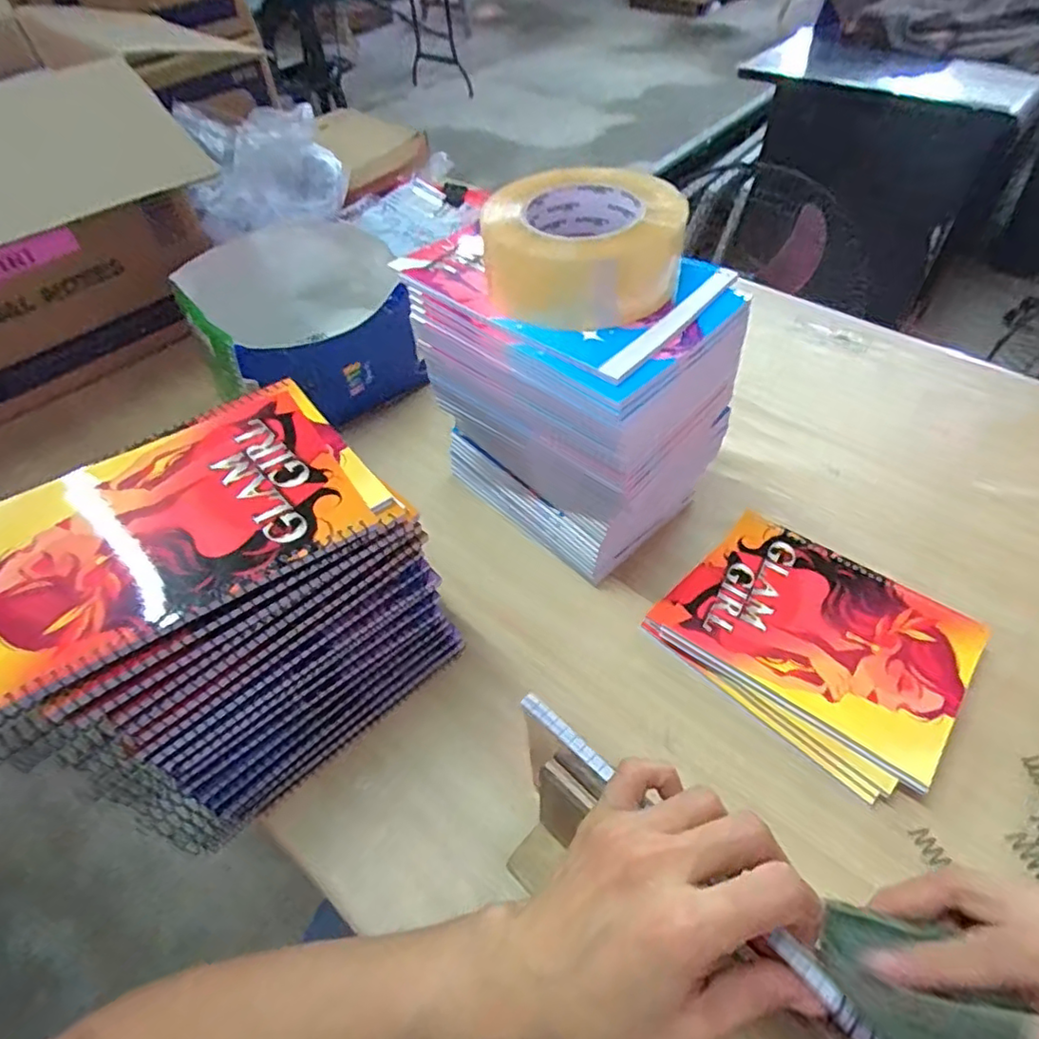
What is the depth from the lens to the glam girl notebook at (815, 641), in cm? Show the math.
Edges: (646, 613), (940, 761)
True size parallel to the image plane ≈ 25.2 cm
Size in pixels = √((940 - 646)² + (761 - 613)²) = 329 px
Focal length ≈ 610 px
Depth = focal length · true size / size in pixels = 610 · 25.2 / 329 = 46.7 cm
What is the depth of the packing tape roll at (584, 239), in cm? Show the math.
Edges: (483, 249), (683, 249)
True size parallel to the image plane ≈ 13.3 cm
Size in pixels = 683 - 483 = 200 px
Depth = focal length · true size / size in pixels = 610 · 13.3 / 200 = 40.6 cm
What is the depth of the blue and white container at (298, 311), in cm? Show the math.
Edges: (264, 227), (354, 419)
True size parallel to the image plane ≈ 22.7 cm
Size in pixels = √((354 - 264)² + (419 - 227)²) = 212 px
Depth = focal length · true size / size in pixels = 610 · 22.7 / 212 = 65.3 cm
